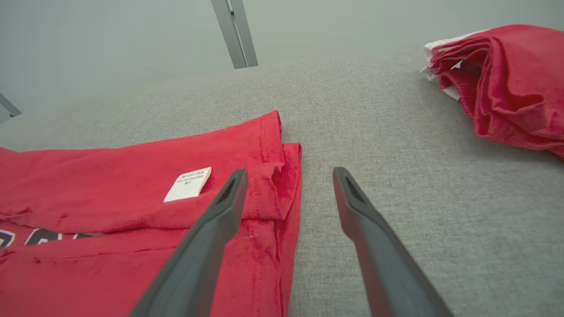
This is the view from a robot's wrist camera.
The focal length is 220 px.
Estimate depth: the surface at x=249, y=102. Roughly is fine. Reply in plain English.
The camera is 25 centimeters from the surface at x=249, y=102.
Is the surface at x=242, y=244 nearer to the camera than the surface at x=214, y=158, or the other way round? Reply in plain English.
The surface at x=242, y=244 is closer.
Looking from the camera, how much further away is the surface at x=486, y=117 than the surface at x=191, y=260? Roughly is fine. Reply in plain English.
About 8 centimeters further away.
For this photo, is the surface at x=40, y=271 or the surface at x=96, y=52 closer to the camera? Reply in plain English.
The surface at x=40, y=271.
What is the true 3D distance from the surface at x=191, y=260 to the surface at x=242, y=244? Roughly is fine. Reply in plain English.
About 6 centimeters, straight-line.
